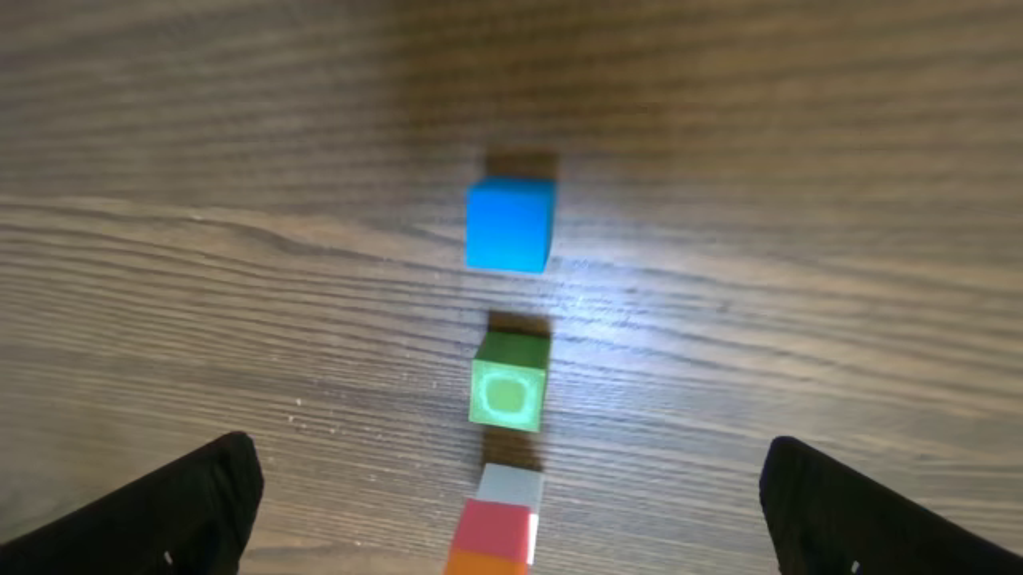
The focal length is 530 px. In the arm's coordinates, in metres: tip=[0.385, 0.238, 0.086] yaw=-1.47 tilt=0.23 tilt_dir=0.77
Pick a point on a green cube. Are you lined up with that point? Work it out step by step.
Green cube: pixel (509, 364)
Where the gripper would land: (556, 287)
Gap right in the image ≈ -0.013 m
Gap up in the image ≈ -0.022 m
Image right, in the arm's axes = (cos(yaw), sin(yaw)) = (cos(-1.47), sin(-1.47)) = (0.101, -0.995)
Image up, in the arm's axes = (-sin(yaw), cos(yaw)) = (0.995, 0.101)
Move = gap right × image right + gap up × image up = -0.013 × (0.101, -0.995) + (-0.022) × (0.995, 0.101) = (-0.023, 0.011) m
New position = tip + move = (0.385, 0.238) + (-0.023, 0.011) = (0.362, 0.249) m
Length of the move = √((-0.023)² + 0.011²) = 0.025 m
Lined up (within 0.02 m)? 0.025 ≥ 0.02, so no
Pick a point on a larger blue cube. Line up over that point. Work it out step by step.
Larger blue cube: pixel (509, 232)
Where the gripper would land: (556, 287)
Gap right in the image ≈ -0.014 m
Gap up in the image ≈ 0.026 m
Image right, in the arm's axes = (cos(yaw), sin(yaw)) = (cos(-1.47), sin(-1.47)) = (0.101, -0.995)
Image up, in the arm's axes = (-sin(yaw), cos(yaw)) = (0.995, 0.101)
Move = gap right × image right + gap up × image up = -0.014 × (0.101, -0.995) + 0.026 × (0.995, 0.101) = (0.024, 0.017) m
New position = tip + move = (0.385, 0.238) + (0.024, 0.017) = (0.409, 0.255) m
Length of the move = √(0.024² + 0.017²) = 0.029 m
Lined up before the move (within 0.02 m)? 0.029 ≥ 0.02, so no
